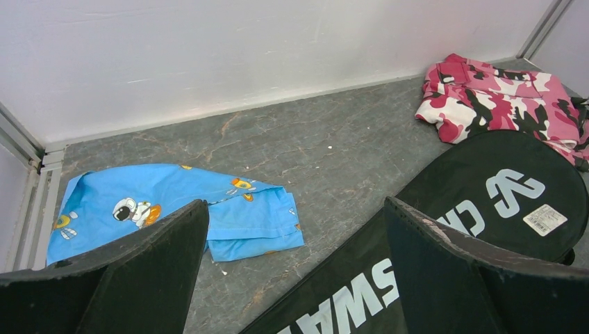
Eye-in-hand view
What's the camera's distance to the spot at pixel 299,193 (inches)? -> Its depth is about 19.7 in.
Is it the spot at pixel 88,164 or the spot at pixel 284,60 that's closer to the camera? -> The spot at pixel 88,164 is nearer the lens.
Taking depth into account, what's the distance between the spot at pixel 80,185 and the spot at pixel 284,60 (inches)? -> About 16.5 in.
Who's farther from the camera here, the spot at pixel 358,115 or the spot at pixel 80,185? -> The spot at pixel 358,115 is deeper.
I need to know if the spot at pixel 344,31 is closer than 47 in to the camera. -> Yes.
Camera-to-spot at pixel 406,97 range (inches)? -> It's roughly 26.4 in from the lens.
